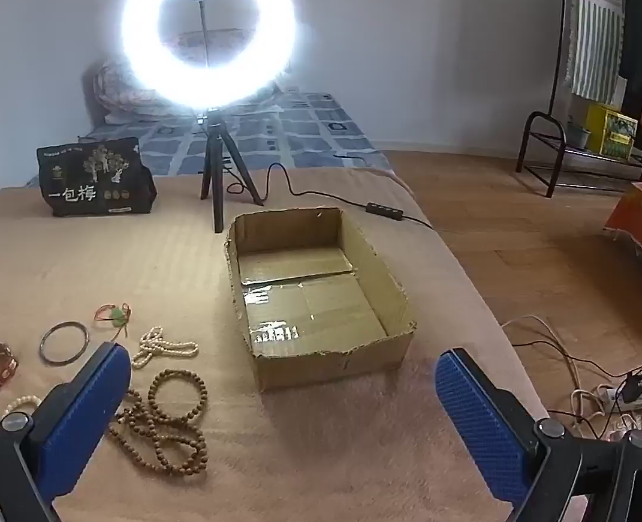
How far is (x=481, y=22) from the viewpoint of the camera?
156.7cm

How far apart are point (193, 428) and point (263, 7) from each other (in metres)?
0.539

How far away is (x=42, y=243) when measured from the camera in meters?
0.526

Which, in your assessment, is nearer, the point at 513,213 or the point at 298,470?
the point at 298,470

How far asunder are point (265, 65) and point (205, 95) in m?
0.110

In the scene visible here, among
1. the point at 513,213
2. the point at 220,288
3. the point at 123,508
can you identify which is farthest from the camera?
the point at 513,213

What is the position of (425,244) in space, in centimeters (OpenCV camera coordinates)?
(17.9, -2.6, 61.1)

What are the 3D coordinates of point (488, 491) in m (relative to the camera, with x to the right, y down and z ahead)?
(0.163, 0.217, 0.272)

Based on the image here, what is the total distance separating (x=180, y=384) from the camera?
13.89 inches

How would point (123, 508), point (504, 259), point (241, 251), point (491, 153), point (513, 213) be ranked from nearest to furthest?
1. point (123, 508)
2. point (241, 251)
3. point (504, 259)
4. point (513, 213)
5. point (491, 153)

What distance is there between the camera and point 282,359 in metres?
0.316

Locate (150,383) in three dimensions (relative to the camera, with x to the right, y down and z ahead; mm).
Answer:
(-177, 133, 347)

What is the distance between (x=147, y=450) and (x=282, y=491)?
0.426 ft

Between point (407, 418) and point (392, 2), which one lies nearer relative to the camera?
point (407, 418)

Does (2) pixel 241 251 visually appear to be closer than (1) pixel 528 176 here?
Yes

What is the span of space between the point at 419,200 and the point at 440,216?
0.476 feet

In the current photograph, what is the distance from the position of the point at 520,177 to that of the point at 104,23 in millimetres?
2202

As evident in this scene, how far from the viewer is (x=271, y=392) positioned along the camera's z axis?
1.172ft

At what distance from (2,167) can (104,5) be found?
944mm

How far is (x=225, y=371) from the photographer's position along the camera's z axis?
37.5 cm

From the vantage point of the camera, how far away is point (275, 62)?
0.493 m

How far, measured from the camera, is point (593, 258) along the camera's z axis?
1.200 m

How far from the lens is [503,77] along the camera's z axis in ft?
5.797
